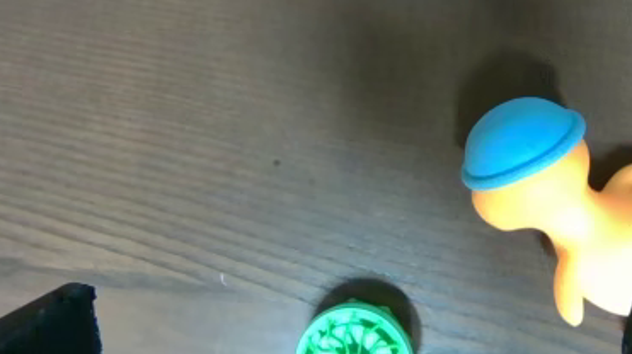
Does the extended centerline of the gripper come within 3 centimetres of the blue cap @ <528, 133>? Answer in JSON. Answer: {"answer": false}
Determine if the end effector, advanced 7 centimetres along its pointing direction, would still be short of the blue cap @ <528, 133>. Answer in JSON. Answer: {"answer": true}
